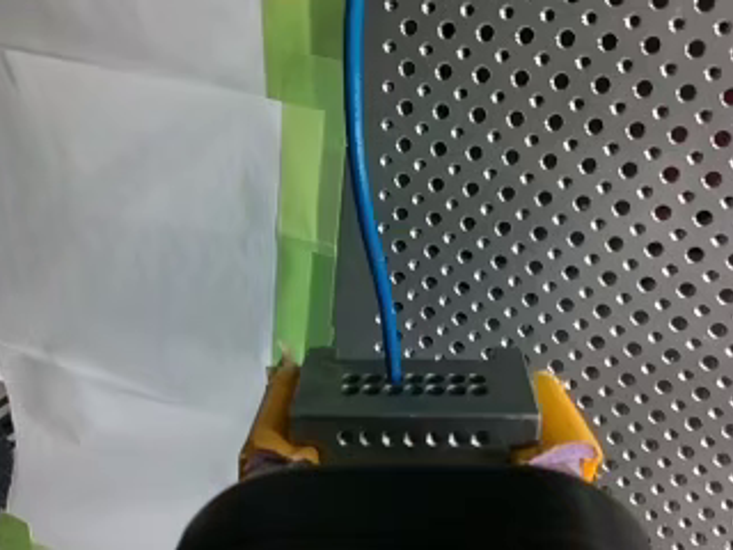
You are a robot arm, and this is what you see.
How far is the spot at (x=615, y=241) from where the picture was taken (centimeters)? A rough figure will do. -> Roughly 37 cm from the viewpoint.
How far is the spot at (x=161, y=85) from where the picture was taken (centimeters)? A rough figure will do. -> Roughly 42 cm from the viewpoint.
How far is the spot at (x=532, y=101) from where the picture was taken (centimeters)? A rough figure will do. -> Roughly 36 cm from the viewpoint.
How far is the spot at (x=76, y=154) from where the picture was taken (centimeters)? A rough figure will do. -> Roughly 47 cm from the viewpoint.
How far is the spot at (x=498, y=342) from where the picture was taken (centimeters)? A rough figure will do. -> Roughly 41 cm from the viewpoint.
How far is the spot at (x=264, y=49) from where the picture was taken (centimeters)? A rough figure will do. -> Roughly 39 cm from the viewpoint.
